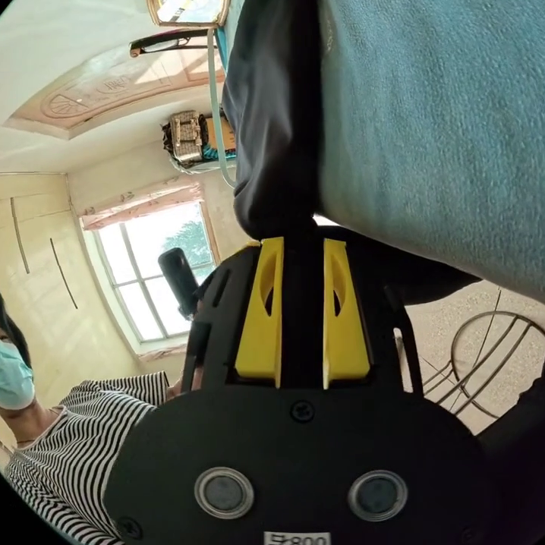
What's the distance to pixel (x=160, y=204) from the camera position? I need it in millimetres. 3310 mm.
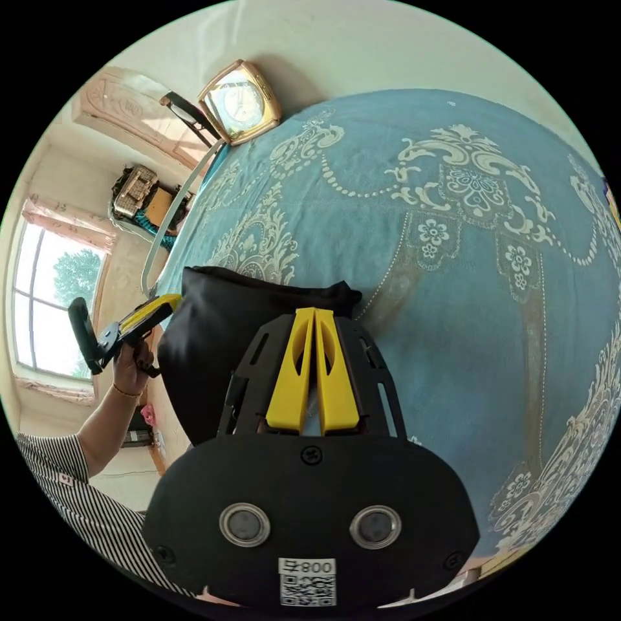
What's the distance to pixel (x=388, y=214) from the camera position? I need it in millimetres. 251 mm.
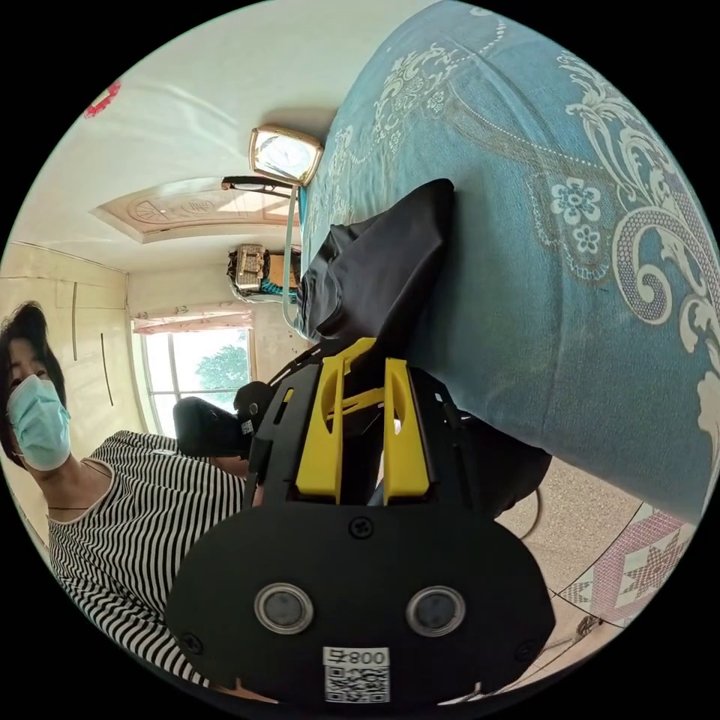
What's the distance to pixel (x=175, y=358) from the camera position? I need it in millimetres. 3138 mm.
